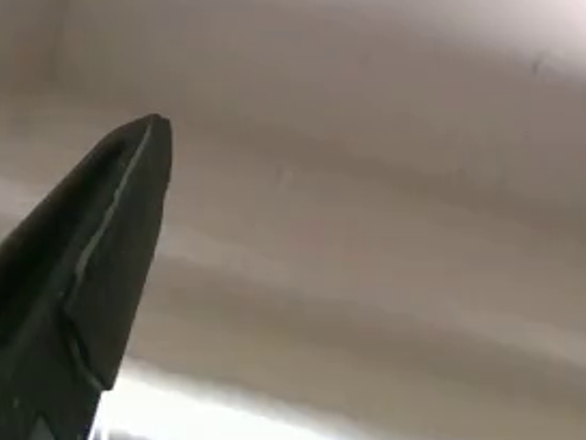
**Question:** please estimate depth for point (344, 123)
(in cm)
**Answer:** Close to 32.0 cm.

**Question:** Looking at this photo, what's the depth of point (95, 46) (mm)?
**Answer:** Roughly 326 mm.

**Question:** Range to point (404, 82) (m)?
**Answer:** Around 0.307 m.

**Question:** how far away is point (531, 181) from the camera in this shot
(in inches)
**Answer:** It's about 12.4 in away.

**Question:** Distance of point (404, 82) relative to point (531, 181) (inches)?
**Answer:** Around 3.0 in.

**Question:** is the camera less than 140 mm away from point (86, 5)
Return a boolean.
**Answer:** False

